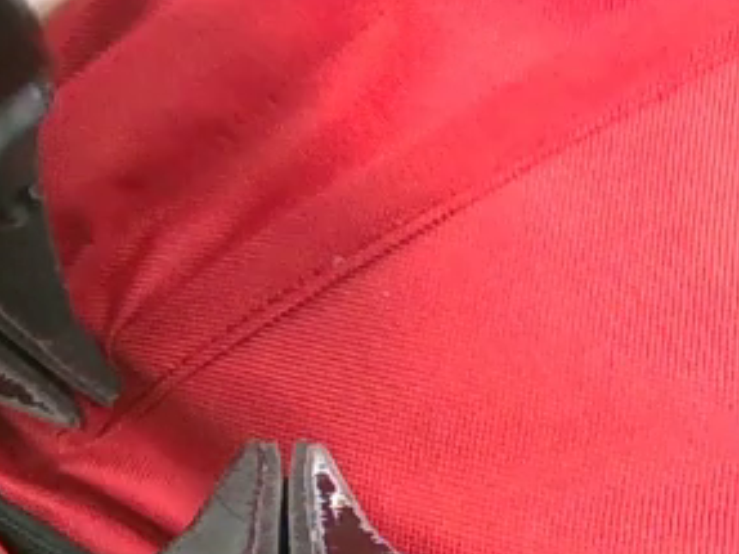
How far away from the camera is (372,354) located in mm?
199

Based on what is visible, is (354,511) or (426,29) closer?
(354,511)

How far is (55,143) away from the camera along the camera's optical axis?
20.8 centimetres

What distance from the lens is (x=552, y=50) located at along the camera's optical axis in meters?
0.213

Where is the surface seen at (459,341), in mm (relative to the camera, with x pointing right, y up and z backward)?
(17, -13, -200)

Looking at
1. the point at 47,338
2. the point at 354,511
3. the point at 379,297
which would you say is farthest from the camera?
the point at 379,297

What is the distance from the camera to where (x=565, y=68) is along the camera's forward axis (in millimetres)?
211

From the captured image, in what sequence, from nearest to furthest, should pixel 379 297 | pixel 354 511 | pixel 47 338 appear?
1. pixel 354 511
2. pixel 47 338
3. pixel 379 297

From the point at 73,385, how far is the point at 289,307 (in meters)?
0.044

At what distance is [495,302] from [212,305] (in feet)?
0.184

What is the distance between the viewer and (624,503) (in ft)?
0.612

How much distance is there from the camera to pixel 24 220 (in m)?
0.143

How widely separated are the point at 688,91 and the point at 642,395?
0.062 metres

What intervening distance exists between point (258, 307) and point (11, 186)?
0.071 m

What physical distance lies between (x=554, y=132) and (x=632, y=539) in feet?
0.265

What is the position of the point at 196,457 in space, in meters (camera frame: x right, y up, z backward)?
(-0.035, -0.036, -0.201)

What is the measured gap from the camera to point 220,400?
0.650 ft

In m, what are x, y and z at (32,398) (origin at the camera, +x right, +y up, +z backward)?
(-0.062, -0.022, -0.182)

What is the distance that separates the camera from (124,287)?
208mm

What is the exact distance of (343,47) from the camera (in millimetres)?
215

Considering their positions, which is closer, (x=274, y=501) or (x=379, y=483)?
(x=274, y=501)

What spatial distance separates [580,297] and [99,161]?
0.101 metres

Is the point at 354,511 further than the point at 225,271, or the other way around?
the point at 225,271
